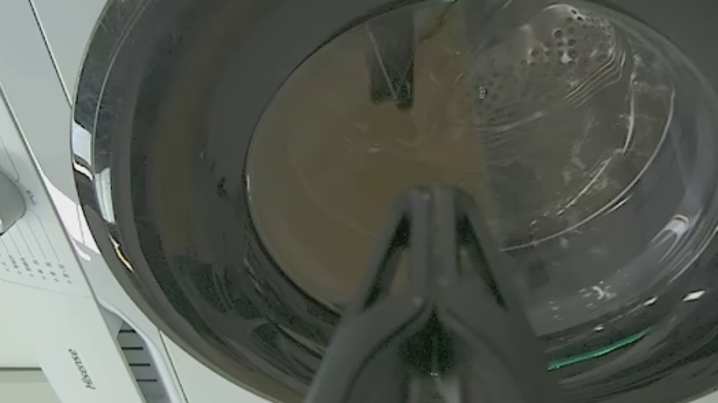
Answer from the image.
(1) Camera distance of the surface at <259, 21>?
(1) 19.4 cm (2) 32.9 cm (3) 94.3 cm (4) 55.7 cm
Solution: (2)
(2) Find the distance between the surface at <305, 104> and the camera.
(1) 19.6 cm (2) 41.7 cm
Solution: (2)
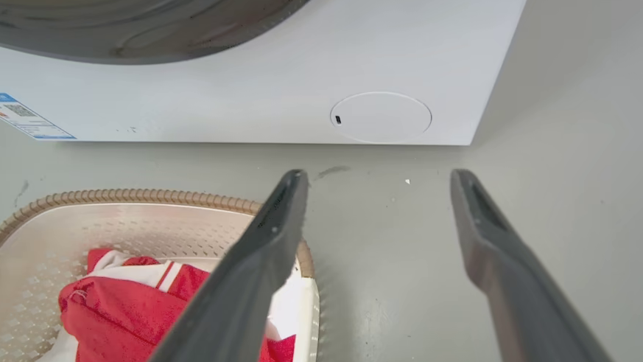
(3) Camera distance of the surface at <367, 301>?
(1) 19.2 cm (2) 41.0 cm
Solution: (2)
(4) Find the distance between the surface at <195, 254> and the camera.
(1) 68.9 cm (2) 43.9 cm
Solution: (2)
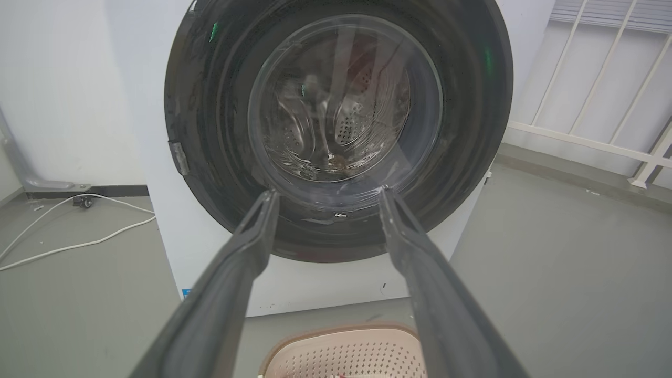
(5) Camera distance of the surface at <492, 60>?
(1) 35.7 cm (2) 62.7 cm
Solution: (1)
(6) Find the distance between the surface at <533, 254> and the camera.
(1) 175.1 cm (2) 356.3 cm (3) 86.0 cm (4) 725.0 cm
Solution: (3)
